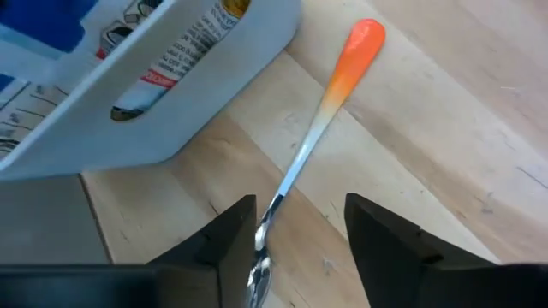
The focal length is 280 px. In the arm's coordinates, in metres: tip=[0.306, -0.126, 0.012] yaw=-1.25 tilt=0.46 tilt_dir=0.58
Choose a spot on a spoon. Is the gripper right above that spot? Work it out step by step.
Spoon: at (366, 38)
Going straight down, the gripper lands at: (304, 201)
Gap right in the picture: about 0.031 m
Gap up in the picture: about 0.078 m
Picture right, in the arm's axes = (cos(yaw), sin(yaw)) = (cos(-1.25), sin(-1.25)) = (0.315, -0.949)
Picture up, in the arm's axes = (-sin(yaw), cos(yaw)) = (0.949, 0.315)
Move = gap right * picture right + gap up * picture up = 0.031 * (0.315, -0.949) + 0.078 * (0.949, 0.315) = (0.084, -0.005) m
Goal = tip + move = (0.306, -0.126) + (0.084, -0.005) = (0.390, -0.131) m
Distance to move = sqrt(0.084^2 + (-0.005)^2) = 0.084 m
Lined up (within 0.02 m)? 0.084 >= 0.02, so no
